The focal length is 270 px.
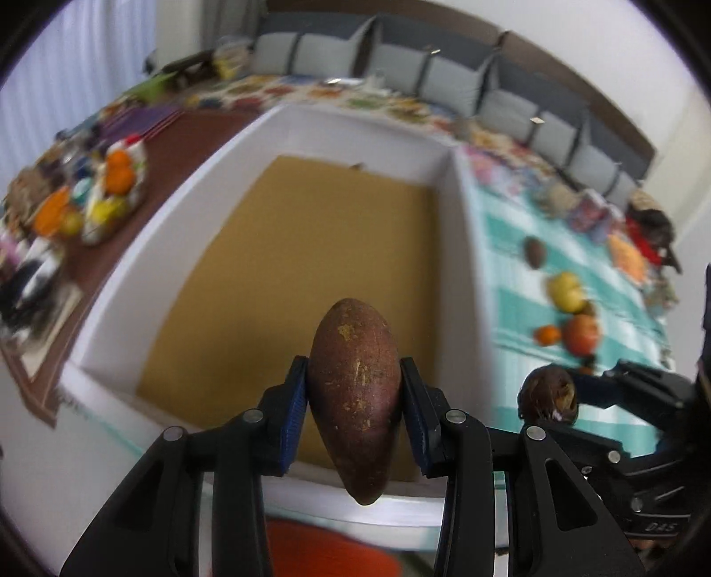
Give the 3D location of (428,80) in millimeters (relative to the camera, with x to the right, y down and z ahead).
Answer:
(342, -960, 922)

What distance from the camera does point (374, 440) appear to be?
87 millimetres

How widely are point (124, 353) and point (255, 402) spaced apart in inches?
5.19

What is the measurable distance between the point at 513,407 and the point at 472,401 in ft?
0.450

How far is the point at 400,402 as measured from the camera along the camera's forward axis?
0.098m

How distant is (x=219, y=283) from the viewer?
11.15 inches

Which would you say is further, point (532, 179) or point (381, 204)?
point (532, 179)

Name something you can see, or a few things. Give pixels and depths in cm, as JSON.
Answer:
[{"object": "white box", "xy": [465, 249], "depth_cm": 27.6}, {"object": "reddish-brown sweet potato", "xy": [354, 411], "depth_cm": 8.8}]

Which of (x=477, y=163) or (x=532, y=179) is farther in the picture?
(x=532, y=179)

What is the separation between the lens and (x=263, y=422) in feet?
0.245

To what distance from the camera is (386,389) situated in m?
0.094

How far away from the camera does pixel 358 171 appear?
43.7 cm

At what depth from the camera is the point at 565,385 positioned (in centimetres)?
11.7

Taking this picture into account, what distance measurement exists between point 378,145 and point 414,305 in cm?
26.0

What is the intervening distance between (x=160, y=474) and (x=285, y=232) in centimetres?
31.8

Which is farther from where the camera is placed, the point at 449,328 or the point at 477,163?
the point at 477,163

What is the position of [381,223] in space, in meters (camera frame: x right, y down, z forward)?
(0.042, -0.099, 0.377)

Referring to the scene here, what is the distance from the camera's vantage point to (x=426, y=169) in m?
0.406
